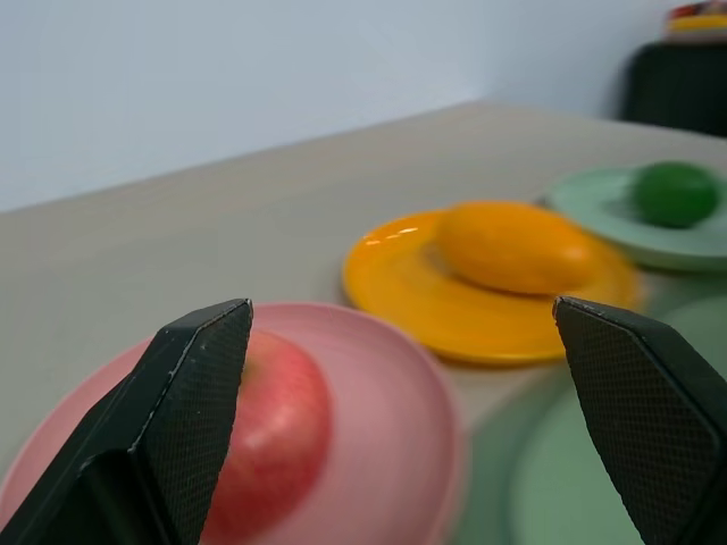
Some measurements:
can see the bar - NO
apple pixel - (274, 432)
